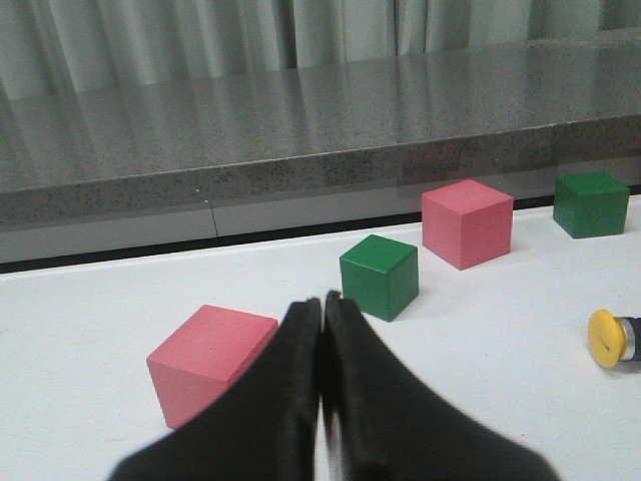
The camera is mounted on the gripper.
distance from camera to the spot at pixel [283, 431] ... 7 centimeters
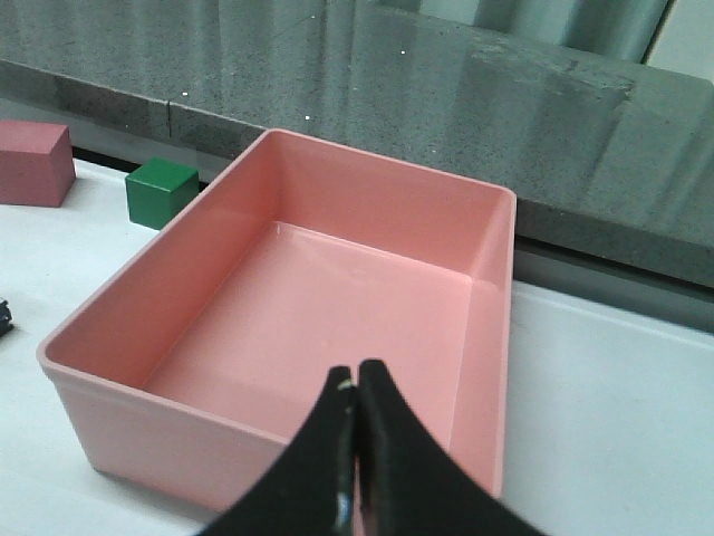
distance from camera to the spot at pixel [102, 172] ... 60 centimeters
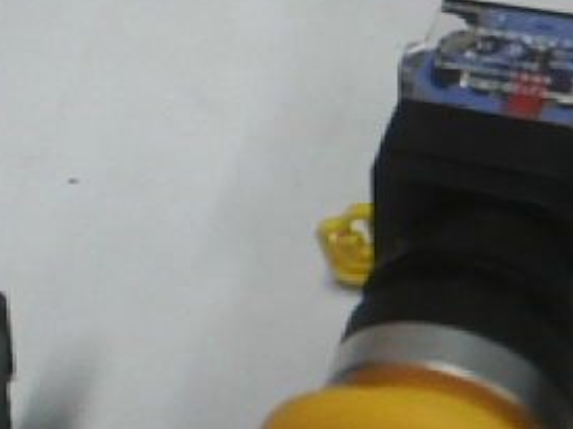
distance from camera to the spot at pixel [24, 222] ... 17 centimeters
